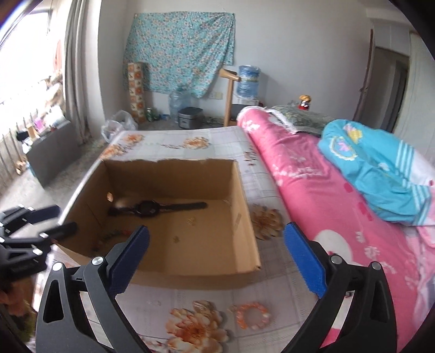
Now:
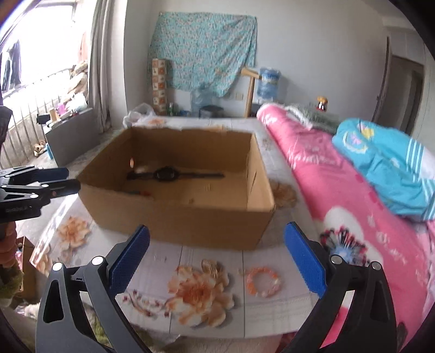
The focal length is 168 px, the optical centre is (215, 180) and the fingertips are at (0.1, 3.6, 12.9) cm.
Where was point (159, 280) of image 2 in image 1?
[157, 322]
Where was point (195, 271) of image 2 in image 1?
[189, 313]
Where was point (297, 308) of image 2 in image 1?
[287, 336]
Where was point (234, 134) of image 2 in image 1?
[214, 161]
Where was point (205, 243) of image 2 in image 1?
[194, 288]
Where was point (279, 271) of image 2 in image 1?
[267, 305]
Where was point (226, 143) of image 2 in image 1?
[207, 171]
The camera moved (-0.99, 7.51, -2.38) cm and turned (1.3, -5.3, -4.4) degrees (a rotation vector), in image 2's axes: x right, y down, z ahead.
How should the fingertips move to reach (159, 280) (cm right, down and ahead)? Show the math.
Same point in image 1: (157, 322)
Lens distortion: too large to triangulate
Estimated depth ≈ 20.7 cm
Right of the camera ≈ -8.4 cm
Down from the camera ≈ 14.9 cm
Offset = (right, down, depth) - fingertips = (-8.4, 14.9, 20.7) - (0.1, 3.6, 12.9) = (-8.5, 11.3, 7.8) cm
Between the fingers? no
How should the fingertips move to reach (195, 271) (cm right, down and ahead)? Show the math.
Same point in image 1: (189, 313)
Lens distortion: too large to triangulate
Estimated depth ≈ 22.5 cm
Right of the camera ≈ -3.1 cm
Down from the camera ≈ 13.9 cm
Offset = (right, down, depth) - fingertips = (-3.1, 13.9, 22.5) - (0.1, 3.6, 12.9) = (-3.2, 10.3, 9.6) cm
Between the fingers? no
